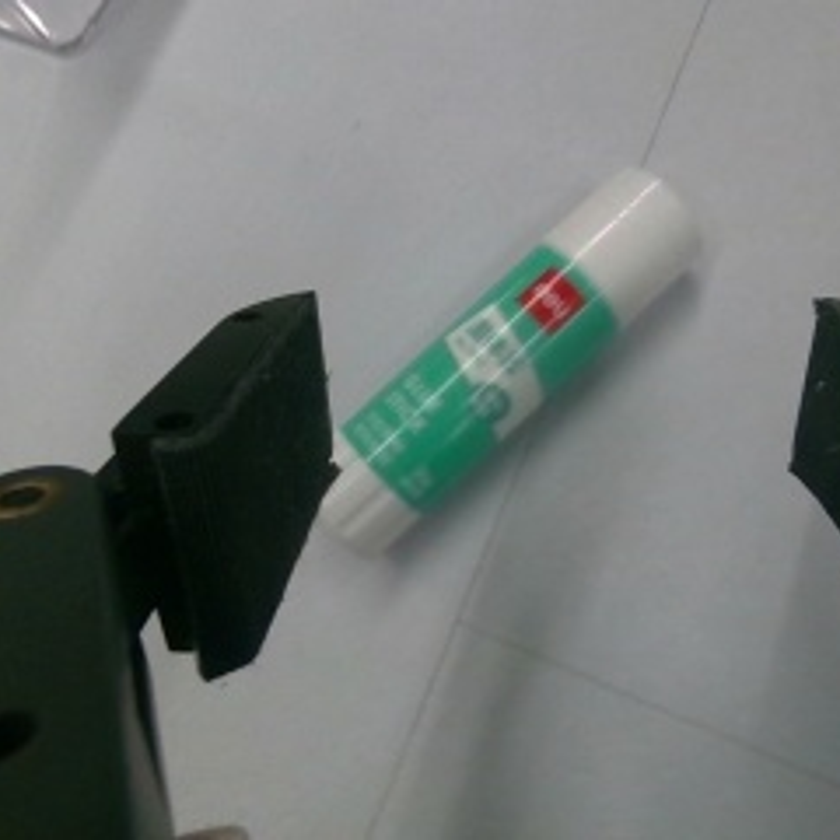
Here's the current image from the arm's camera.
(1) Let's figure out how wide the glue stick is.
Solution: 2.3 cm
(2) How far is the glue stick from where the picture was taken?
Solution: 14.9 cm
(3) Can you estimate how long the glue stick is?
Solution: 9.6 cm
